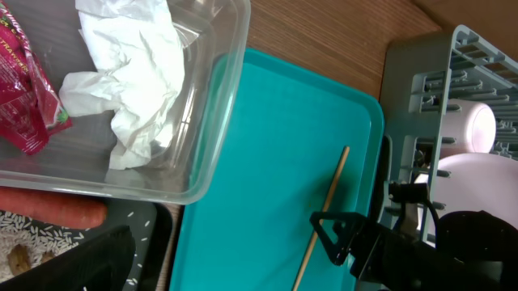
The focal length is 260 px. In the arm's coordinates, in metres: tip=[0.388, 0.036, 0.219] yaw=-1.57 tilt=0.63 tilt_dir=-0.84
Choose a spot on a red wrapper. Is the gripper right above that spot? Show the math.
Red wrapper: pixel (33, 113)
Going straight down, the gripper lands at: (163, 166)
Offset right in the picture ~ -0.105 m
Offset up in the picture ~ 0.053 m
Picture right, in the arm's axes = (cos(yaw), sin(yaw)) = (cos(-1.57), sin(-1.57)) = (0.001, -1.000)
Picture up, in the arm's axes = (-sin(yaw), cos(yaw)) = (1.000, 0.001)
Move = offset right * picture right + offset up * picture up = -0.105 * (0.001, -1.000) + 0.053 * (1.000, 0.001) = (0.053, 0.105) m
Target = tip + move = (0.388, 0.036) + (0.053, 0.105) = (0.441, 0.141) m
Distance to move = sqrt(0.053**2 + 0.105**2) = 0.118 m
Lined up (within 0.02 m)? 0.118 >= 0.02, so no
